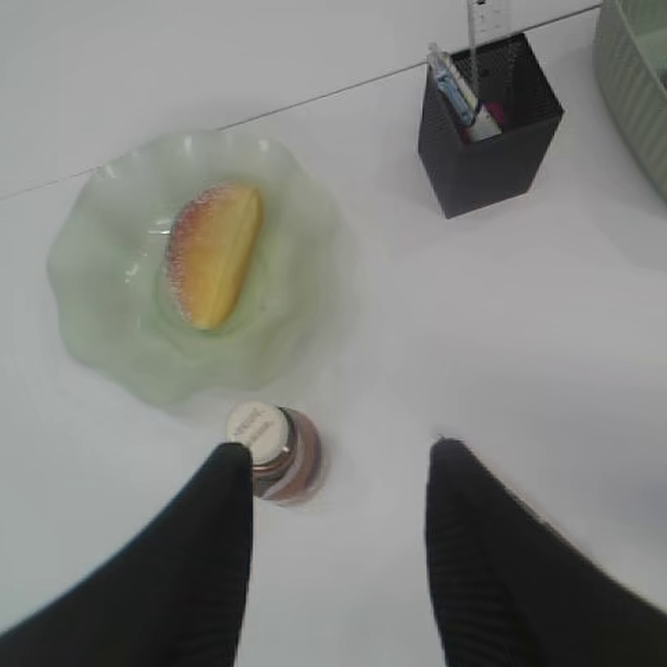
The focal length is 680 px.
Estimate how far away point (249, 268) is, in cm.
54.8
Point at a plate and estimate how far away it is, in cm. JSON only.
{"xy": [120, 327], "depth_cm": 51.8}
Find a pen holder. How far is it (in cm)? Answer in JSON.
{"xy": [474, 174], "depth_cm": 49.7}
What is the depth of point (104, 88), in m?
0.628
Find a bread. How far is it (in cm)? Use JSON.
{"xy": [216, 229], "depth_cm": 50.0}
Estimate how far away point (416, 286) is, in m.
0.541
